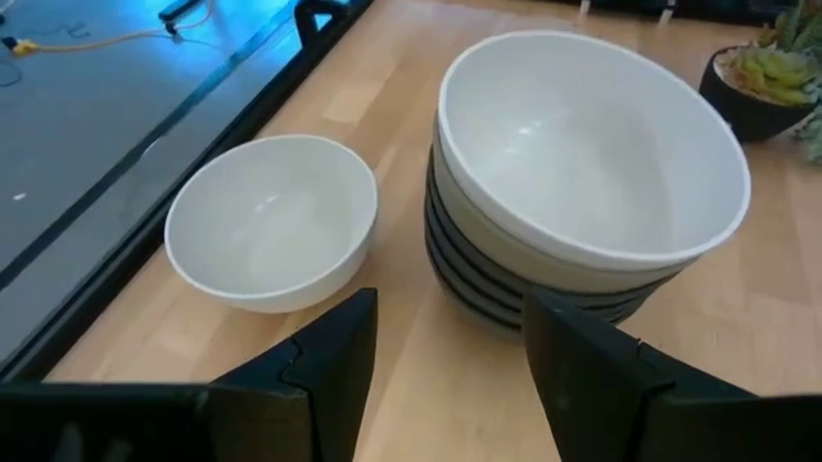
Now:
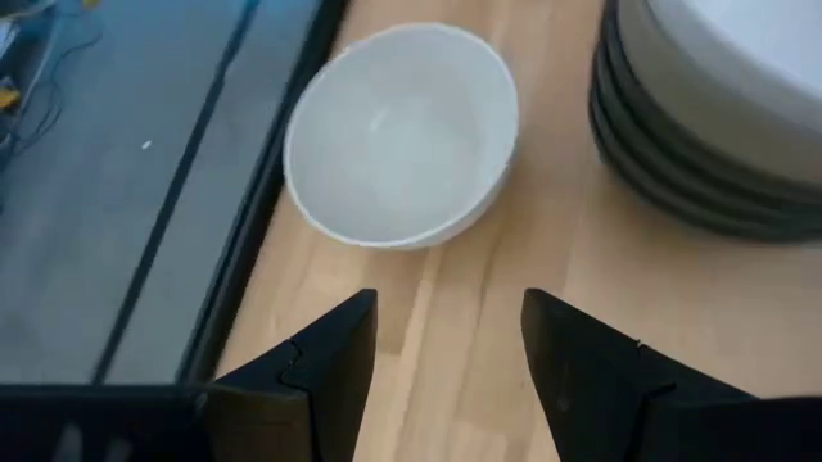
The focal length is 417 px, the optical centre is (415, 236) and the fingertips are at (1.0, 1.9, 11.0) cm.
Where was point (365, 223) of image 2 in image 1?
[228, 280]
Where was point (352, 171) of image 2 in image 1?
[230, 237]
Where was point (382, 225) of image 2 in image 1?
[245, 287]
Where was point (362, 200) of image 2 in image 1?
[233, 264]
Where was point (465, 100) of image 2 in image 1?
[341, 202]
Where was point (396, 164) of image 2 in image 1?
[272, 242]
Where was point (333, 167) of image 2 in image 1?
[213, 231]
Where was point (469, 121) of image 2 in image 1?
[341, 219]
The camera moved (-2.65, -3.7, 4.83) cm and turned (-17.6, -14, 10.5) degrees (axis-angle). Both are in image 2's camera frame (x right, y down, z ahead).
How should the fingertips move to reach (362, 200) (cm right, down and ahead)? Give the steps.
Match in image 1: (233, 264)
Lens distortion: small
With the camera's turn undone = (233, 264) rotated by (17.6, 14, -10.5) degrees = (339, 159)
Disparity in y = 159 - 200 = -41 px
Pixels from centre = 159 - 236 = -77 px
Depth = (focal length * move down - pixels from centre * move ahead) / disparity = (417 * (-3.7) - (-77) * 4.83) / (-41) = (-1542.9 - (-371.91)) / (-41) = -1170.99 / (-41) = 28.6 cm
Right of the camera = (x - centre x) * depth / focal length = (362 - 415) * 28.6 / 417 = -3.6 cm
Down from the camera = (y - centre y) * depth / focal length = (200 - 236) * 28.6 / 417 = -2.5 cm
From the fingertips = (right, down, depth) - fingertips = (-3.6, -2.5, 28.6) - (1.0, 1.9, 11.0) = (-4.6, -4.4, 17.6) cm
Between the fingers? no
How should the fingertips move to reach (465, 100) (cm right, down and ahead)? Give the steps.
Match in image 1: (341, 202)
Lens distortion: small
With the camera's turn undone = (341, 202) rotated by (17.6, 14, -10.5) degrees = (425, 73)
Disparity in x = 425 - 465 = -40 px
Pixels from centre = 425 - 415 = 10 px
Depth = (focal length * move right - pixels from centre * move ahead) / disparity = (417 * (-2.65) - 10 * 4.83) / (-40) = (-1105.05 - 48.3) / (-40) = -1153.35 / (-40) = 28.8 cm
Right of the camera = (x - centre x) * depth / focal length = (465 - 415) * 28.8 / 417 = 3.5 cm
Down from the camera = (y - centre y) * depth / focal length = (100 - 236) * 28.8 / 417 = -9.4 cm
From the fingertips = (right, down, depth) - fingertips = (3.5, -9.4, 28.8) - (1.0, 1.9, 11.0) = (2.5, -11.3, 17.8) cm
Between the fingers? no
